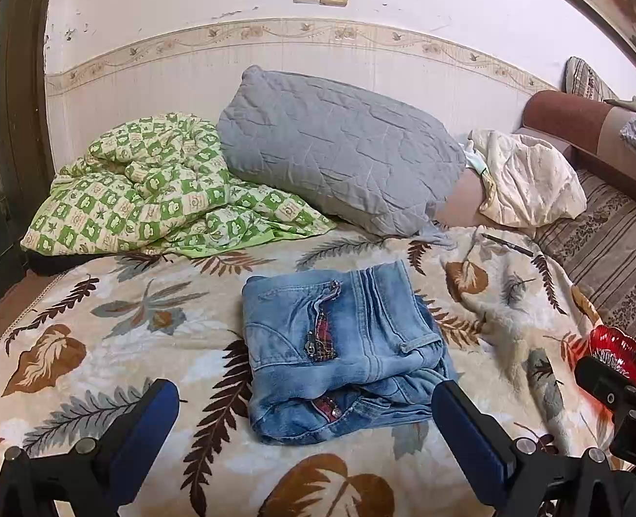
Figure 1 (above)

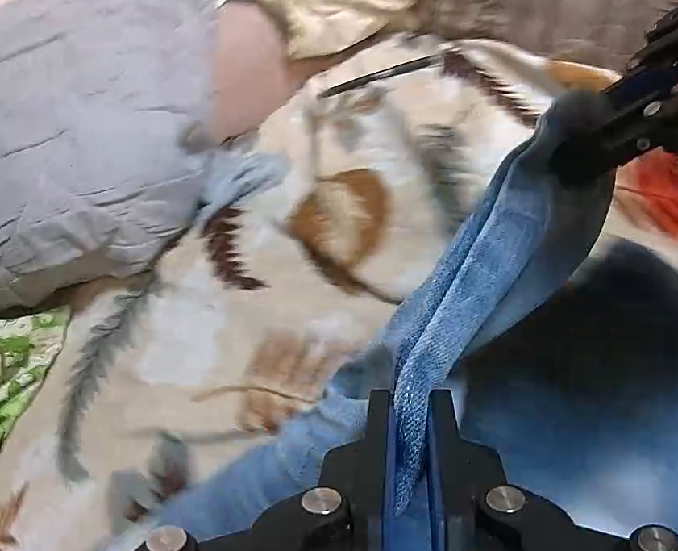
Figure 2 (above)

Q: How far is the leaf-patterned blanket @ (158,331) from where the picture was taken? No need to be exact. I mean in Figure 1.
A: Depth: 349 mm.
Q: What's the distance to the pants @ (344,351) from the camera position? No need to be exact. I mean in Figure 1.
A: Roughly 279 mm from the viewpoint.
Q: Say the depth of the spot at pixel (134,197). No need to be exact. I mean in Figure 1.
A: Estimated at 536 mm.
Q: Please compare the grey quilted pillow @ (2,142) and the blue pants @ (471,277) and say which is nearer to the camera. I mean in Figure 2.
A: That would be the blue pants.
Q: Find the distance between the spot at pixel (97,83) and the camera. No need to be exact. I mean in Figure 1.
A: Depth: 739 mm.
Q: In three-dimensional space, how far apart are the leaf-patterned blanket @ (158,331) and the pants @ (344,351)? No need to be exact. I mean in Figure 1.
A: I'd say 249 mm.
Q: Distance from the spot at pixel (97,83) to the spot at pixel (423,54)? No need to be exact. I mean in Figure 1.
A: Close to 1161 mm.
